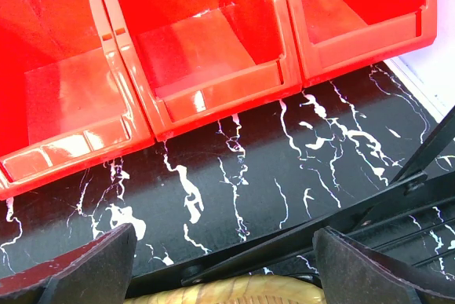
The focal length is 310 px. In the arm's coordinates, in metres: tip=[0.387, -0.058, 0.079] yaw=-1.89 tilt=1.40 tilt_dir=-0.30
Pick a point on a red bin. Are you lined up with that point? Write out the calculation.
Red bin: pixel (205, 60)
Spot straight below the gripper: (235, 271)
Offset right in the picture ≈ -0.025 m
Offset up in the picture ≈ 0.208 m
Picture right, in the arm's axes = (cos(yaw), sin(yaw)) = (cos(-1.89), sin(-1.89)) = (-0.314, -0.949)
Picture up, in the arm's axes = (-sin(yaw), cos(yaw)) = (0.949, -0.314)
Move = offset right × picture right + offset up × picture up = -0.025 × (-0.314, -0.949) + 0.208 × (0.949, -0.314) = (0.205, -0.042) m
Target = tip + move = (0.387, -0.058) + (0.205, -0.042) = (0.592, -0.100) m
Distance to move = √(0.205² + (-0.042)²) = 0.209 m
Lined up (within 0.02 m)? 0.209 ≥ 0.02, so no
